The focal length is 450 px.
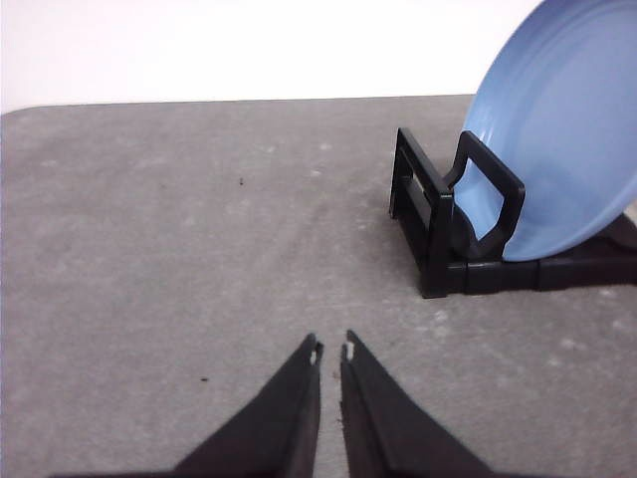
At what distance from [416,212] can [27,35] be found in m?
0.623

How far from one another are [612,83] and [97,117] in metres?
0.612

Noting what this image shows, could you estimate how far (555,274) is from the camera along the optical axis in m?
0.313

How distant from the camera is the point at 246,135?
0.572 meters

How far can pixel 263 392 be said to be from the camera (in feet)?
0.302

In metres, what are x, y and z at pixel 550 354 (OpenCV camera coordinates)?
(0.131, 0.069, 0.272)

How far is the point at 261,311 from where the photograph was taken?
0.987ft

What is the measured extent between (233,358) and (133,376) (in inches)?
2.16

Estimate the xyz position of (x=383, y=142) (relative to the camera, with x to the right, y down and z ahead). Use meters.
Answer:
(0.064, -0.118, 0.558)

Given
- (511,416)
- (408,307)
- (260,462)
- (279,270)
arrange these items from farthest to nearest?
(279,270)
(408,307)
(511,416)
(260,462)

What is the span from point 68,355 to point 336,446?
0.168 m

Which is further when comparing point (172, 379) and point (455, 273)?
point (455, 273)

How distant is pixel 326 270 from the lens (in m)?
0.339

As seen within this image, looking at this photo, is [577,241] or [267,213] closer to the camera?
[577,241]

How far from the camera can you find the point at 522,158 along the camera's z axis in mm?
361

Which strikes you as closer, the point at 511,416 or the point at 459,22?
the point at 511,416

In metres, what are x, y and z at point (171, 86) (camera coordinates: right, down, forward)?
(-0.240, -0.228, 0.681)

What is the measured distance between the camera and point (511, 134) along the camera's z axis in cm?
38.0

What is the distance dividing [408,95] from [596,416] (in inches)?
22.96

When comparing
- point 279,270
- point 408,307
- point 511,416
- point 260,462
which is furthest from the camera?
point 279,270

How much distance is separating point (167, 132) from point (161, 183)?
5.93 inches

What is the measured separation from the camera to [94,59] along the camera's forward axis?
651 millimetres

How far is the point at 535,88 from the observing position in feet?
1.198
